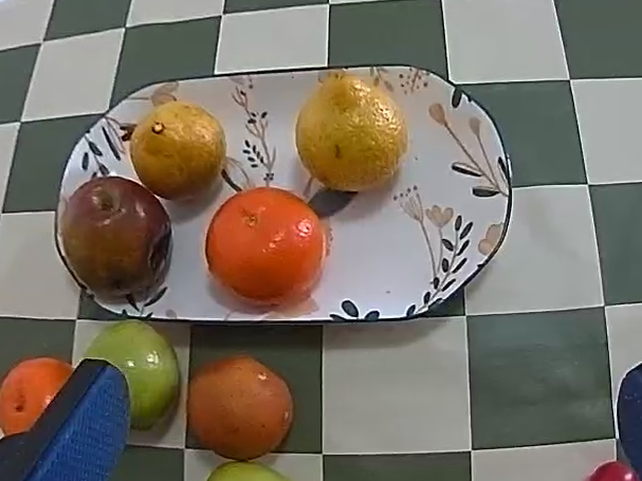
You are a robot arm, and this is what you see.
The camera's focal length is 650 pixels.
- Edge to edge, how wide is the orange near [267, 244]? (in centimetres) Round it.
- 6 centimetres
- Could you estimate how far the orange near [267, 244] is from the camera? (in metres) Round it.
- 0.33 metres
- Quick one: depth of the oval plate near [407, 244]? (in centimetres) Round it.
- 38 centimetres
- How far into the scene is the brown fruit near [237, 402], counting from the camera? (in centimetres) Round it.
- 31 centimetres
